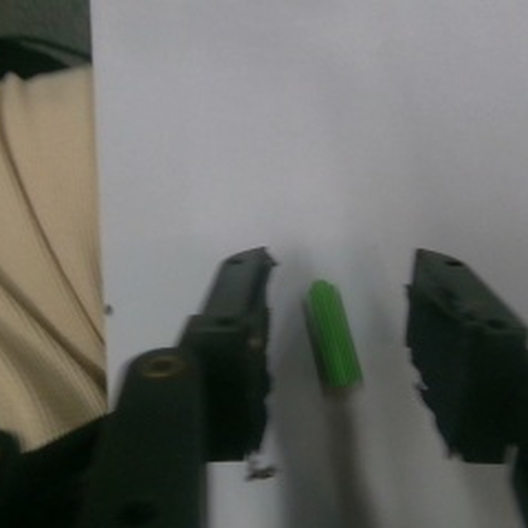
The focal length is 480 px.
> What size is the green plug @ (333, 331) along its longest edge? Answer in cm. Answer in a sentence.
The longest side of the green plug @ (333, 331) is approximately 2.7 cm.
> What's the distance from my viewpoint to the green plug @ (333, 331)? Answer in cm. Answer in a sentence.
From the lens, the green plug @ (333, 331) is about 11.5 cm away.
